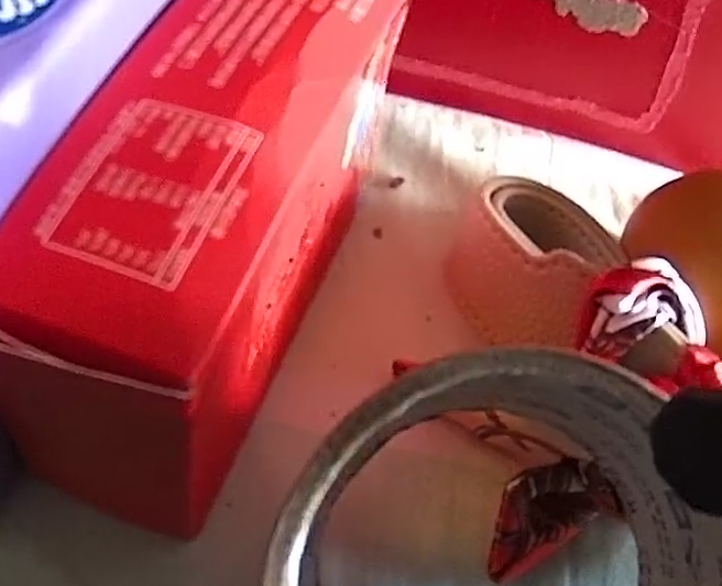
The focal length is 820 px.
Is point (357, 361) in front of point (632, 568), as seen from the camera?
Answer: no
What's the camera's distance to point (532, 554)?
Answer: The picture puts point (532, 554) at a depth of 17.9 cm.
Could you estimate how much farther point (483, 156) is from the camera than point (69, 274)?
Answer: Along the viewing axis, point (483, 156) lies beyond point (69, 274) by 13.7 cm.
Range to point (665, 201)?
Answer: Seen from the camera, point (665, 201) lies at a depth of 21.0 cm.
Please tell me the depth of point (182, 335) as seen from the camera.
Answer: Measured from the camera, point (182, 335) is 12.3 cm away.
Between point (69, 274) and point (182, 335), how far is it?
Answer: Taking depth into account, point (182, 335) and point (69, 274) are 2.2 cm apart.
